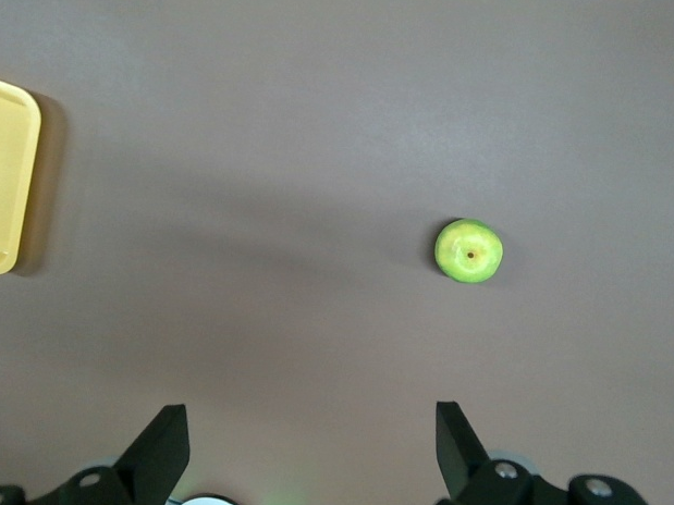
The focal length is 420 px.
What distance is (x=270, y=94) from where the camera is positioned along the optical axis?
553 mm

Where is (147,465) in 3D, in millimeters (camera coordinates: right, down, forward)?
(-53, 60, 118)

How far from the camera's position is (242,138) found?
56.7 centimetres

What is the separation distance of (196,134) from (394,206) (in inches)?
11.20

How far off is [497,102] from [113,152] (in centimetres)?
51.8

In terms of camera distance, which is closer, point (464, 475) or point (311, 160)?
point (464, 475)

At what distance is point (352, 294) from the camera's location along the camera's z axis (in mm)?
600

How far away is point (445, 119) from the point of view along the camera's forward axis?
21.41 inches

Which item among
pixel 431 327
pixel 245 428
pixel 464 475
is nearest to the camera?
pixel 464 475

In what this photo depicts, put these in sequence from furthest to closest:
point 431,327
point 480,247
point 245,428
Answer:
point 245,428
point 431,327
point 480,247

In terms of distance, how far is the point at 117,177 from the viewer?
0.589 metres

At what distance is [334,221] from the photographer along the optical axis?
0.581 m

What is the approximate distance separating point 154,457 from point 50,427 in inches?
28.86

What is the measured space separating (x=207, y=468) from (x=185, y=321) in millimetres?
253

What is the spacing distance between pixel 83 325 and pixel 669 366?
86.2 centimetres

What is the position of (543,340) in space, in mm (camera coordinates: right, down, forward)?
(295, 125, 593)

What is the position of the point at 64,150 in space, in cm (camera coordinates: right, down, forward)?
(-37.9, -14.2, 58.6)

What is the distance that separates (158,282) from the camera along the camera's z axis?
61.7 cm

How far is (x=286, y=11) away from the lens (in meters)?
0.532

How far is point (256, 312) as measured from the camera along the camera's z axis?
2.018 ft

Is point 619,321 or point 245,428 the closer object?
point 619,321

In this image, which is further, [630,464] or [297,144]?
[630,464]

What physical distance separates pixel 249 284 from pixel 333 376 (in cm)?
18.4
